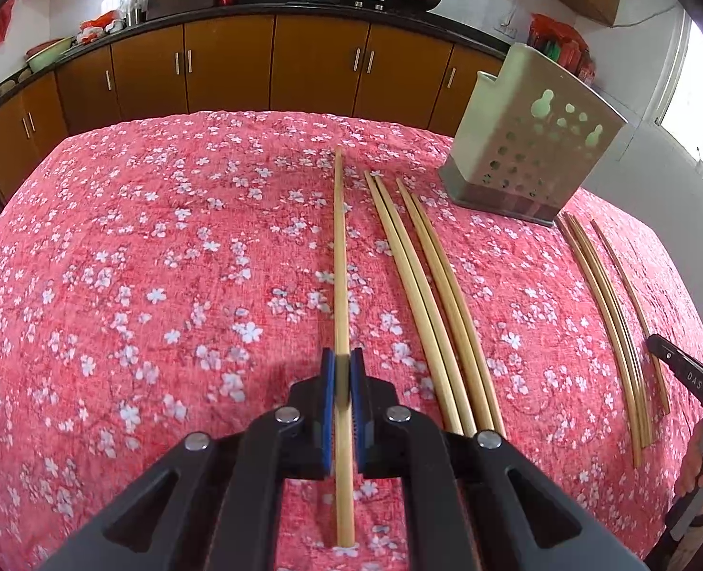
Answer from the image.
### Let me check the distance from pixel <329, 111> to the red floral cloth at pixel <152, 285>.
[A] 219 cm [B] 130 cm
B

### Depth reading at the red floral cloth at pixel <152, 285>?
[A] 13 cm [B] 8 cm [C] 5 cm [D] 3 cm
A

### Please compare the perforated metal utensil holder at pixel <534, 138> and pixel <306, 104> and say which is nearer to the camera.
[A] the perforated metal utensil holder at pixel <534, 138> [B] pixel <306, 104>
A

